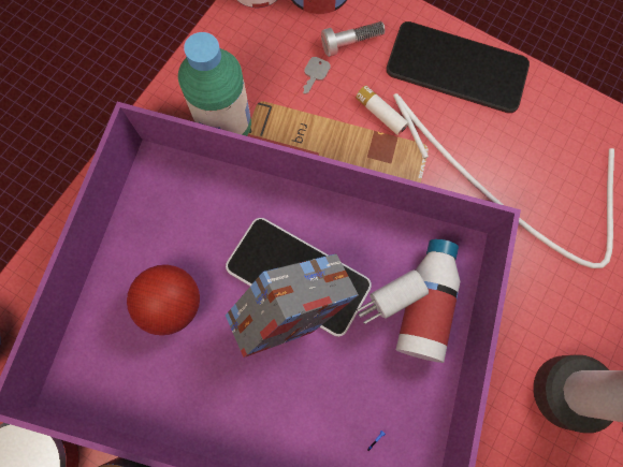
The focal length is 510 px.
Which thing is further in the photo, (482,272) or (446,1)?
(446,1)

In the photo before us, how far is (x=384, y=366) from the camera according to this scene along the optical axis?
1.666 ft

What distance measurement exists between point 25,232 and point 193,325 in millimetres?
1169

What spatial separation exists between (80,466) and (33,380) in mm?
92

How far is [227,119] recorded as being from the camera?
51.1cm

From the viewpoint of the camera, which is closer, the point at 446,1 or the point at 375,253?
the point at 375,253

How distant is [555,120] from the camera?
0.587 m

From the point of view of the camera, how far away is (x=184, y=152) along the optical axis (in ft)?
1.847

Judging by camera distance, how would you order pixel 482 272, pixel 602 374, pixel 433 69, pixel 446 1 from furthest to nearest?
pixel 446 1
pixel 433 69
pixel 482 272
pixel 602 374

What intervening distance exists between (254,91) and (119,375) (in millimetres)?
337

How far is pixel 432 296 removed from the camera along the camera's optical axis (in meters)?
0.481

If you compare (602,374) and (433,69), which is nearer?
(602,374)

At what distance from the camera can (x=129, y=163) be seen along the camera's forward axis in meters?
0.550

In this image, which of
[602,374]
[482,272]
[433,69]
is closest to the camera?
[602,374]

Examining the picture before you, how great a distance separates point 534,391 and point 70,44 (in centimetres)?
166.0

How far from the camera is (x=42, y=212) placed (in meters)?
1.469

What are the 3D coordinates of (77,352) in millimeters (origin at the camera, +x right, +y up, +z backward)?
(-230, -118, -505)

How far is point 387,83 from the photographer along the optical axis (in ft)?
1.951

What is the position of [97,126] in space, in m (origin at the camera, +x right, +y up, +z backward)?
(-0.644, 0.323, -1.543)

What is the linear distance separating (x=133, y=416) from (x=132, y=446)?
0.052 metres

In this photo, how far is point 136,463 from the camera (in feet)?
1.379

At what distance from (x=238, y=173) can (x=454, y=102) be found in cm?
26.2

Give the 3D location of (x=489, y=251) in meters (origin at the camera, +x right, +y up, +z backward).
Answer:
(0.182, -0.019, -0.522)
